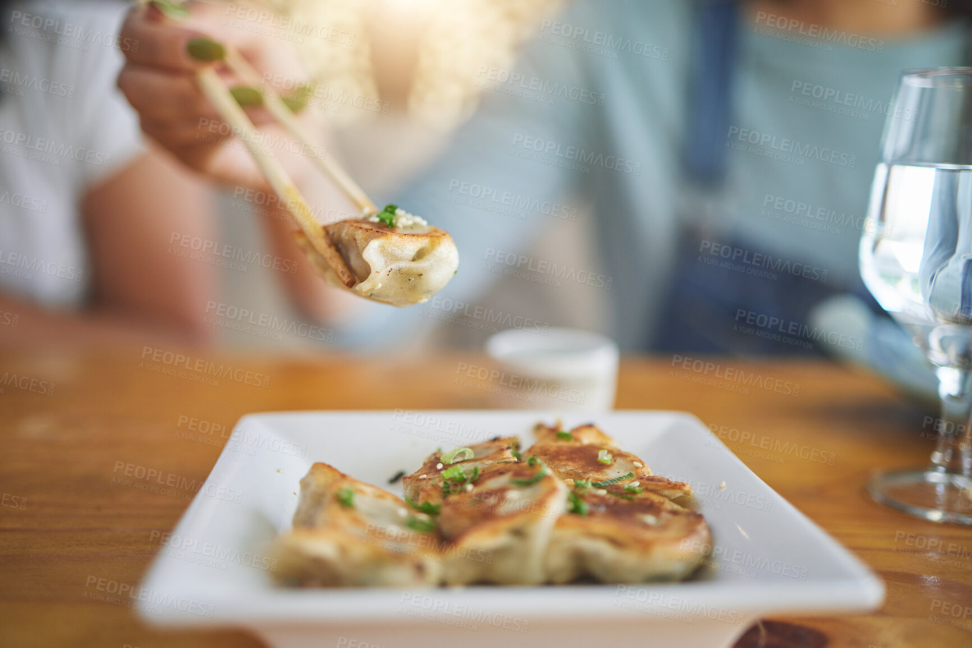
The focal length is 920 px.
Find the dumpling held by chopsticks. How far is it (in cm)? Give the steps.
Location: (391, 256)
Edge pixels: (297, 240), (457, 265)
Size in the image = √((457 - 297)² + (265 - 240)²) = 162 px
True size ≈ 6.7 cm
Depth = focal length · true size / size in the image = 920 · 6.7 / 162 = 38.0 cm
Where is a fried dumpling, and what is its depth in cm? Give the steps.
Location: (597, 459)
Edge pixels: (534, 435), (690, 492)
Size in the image = √((690 - 534)² + (492 - 435)²) = 166 px
True size ≈ 6.7 cm
Depth = focal length · true size / size in the image = 920 · 6.7 / 166 = 37.1 cm
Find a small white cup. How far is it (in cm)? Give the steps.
Location: (555, 369)
Edge pixels: (494, 362), (616, 376)
Size in the image = √((616 - 494)² + (376 - 362)²) = 123 px
True size ≈ 6.8 cm
Depth = focal length · true size / size in the image = 920 · 6.8 / 123 = 50.9 cm
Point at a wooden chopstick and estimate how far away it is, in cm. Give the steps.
Location: (274, 174)
Edge pixels: (202, 71), (352, 286)
Size in the image = √((352 - 202)² + (286 - 71)²) = 262 px
True size ≈ 11.1 cm
Depth = focal length · true size / size in the image = 920 · 11.1 / 262 = 39.0 cm
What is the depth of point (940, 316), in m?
0.38
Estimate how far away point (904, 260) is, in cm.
38.0
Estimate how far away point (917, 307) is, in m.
0.38
